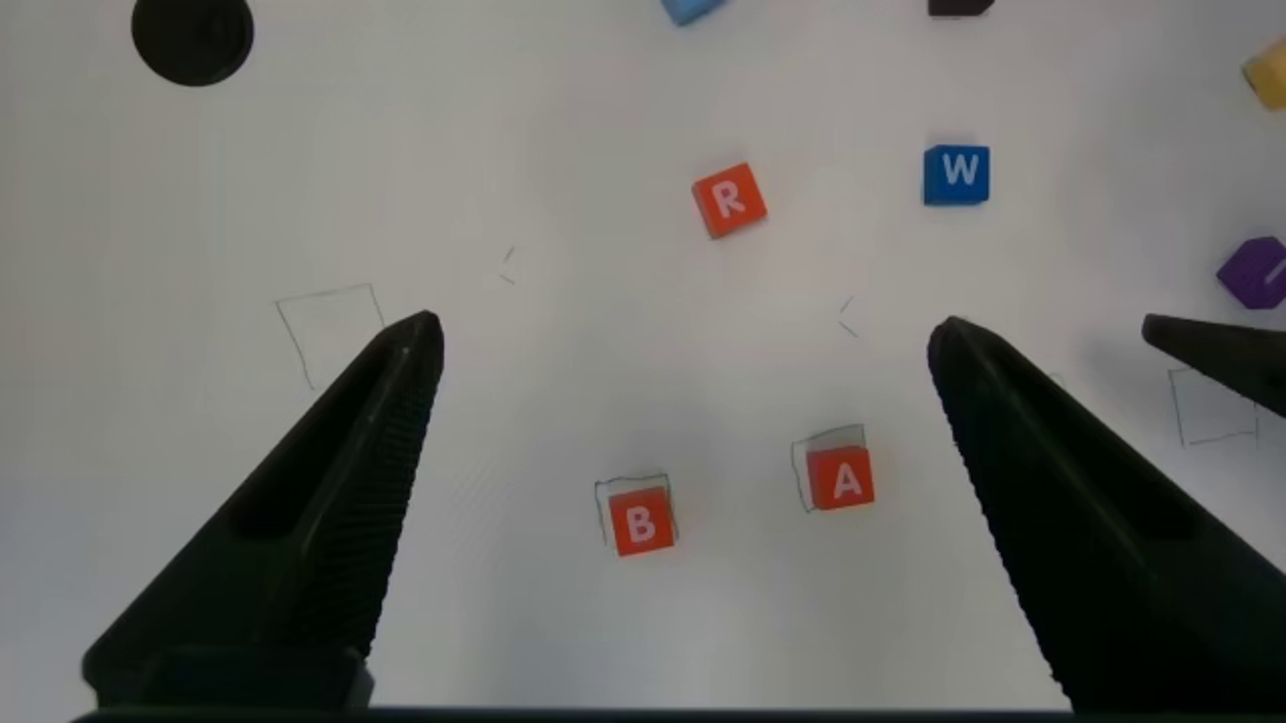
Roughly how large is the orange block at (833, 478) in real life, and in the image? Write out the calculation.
Actual size ≈ 3.3 cm
Opposite edges: (810, 482), (871, 473)
Size in the image = √((871 − 810)² + (482 − 473)²) = 62 px
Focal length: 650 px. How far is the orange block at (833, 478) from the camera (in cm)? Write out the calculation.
Depth = focal length × actual size / size in the image = 650 × 3.3 / 62 = 34.6 cm
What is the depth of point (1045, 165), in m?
0.366
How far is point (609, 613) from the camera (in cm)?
34.9
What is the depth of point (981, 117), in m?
0.362
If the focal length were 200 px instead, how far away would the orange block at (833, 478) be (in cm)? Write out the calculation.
Depth = focal length × actual size / size in the image = 200 × 3.3 / 62 = 10.6 cm
